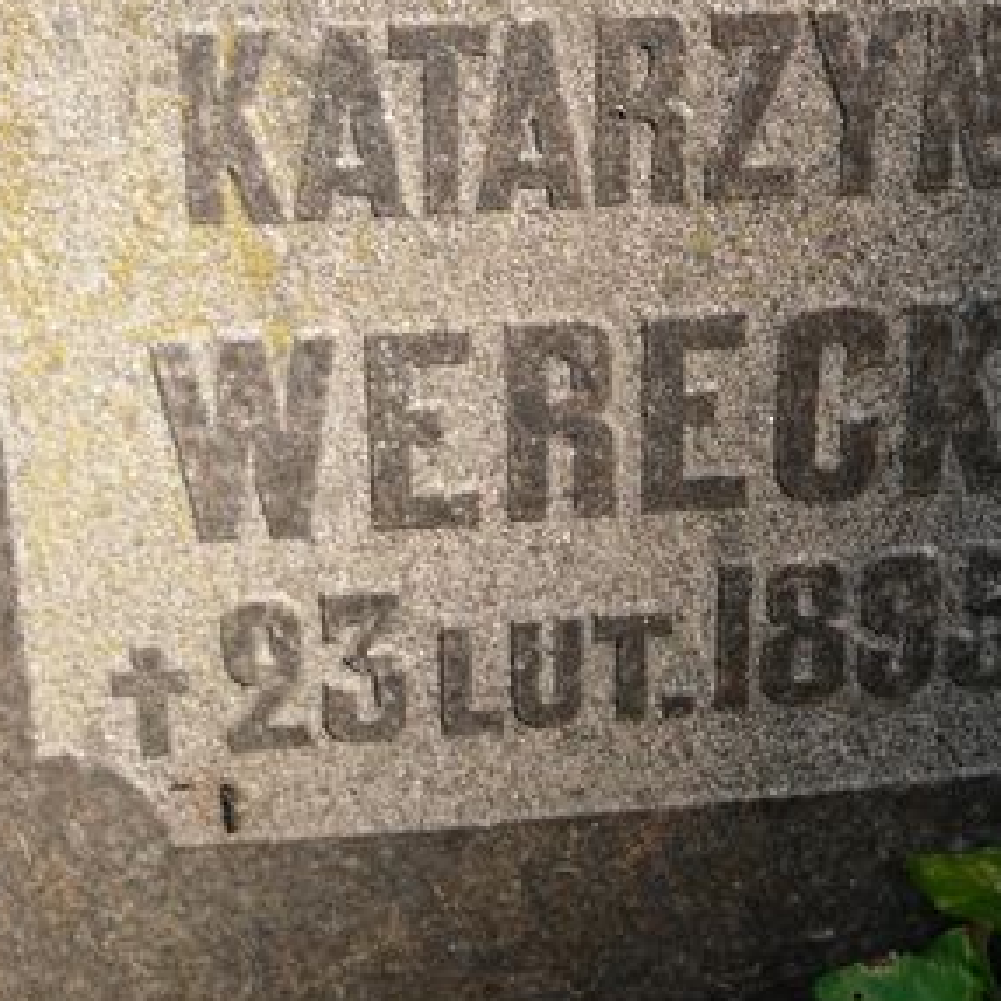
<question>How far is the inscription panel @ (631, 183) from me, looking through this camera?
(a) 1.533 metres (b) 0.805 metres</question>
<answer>b</answer>
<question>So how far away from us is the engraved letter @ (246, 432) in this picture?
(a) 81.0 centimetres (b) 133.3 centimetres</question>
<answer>a</answer>
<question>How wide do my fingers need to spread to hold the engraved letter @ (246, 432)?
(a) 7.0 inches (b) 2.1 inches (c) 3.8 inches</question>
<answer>b</answer>
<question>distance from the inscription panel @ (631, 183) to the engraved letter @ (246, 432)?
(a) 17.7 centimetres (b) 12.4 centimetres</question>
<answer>b</answer>
